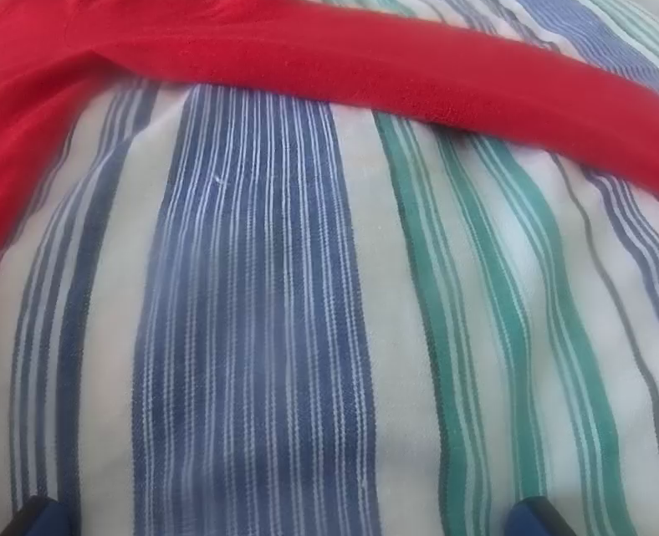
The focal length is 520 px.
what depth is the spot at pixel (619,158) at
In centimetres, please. Approximately 17.0 centimetres.
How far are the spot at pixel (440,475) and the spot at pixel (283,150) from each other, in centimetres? It's about 10.8 centimetres.
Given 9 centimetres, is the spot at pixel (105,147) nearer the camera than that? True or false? False.
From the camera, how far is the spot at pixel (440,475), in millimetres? Estimated at 91 millimetres.
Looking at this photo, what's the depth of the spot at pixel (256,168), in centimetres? Looks like 15.3 centimetres.
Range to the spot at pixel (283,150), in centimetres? That's 16.0 centimetres.
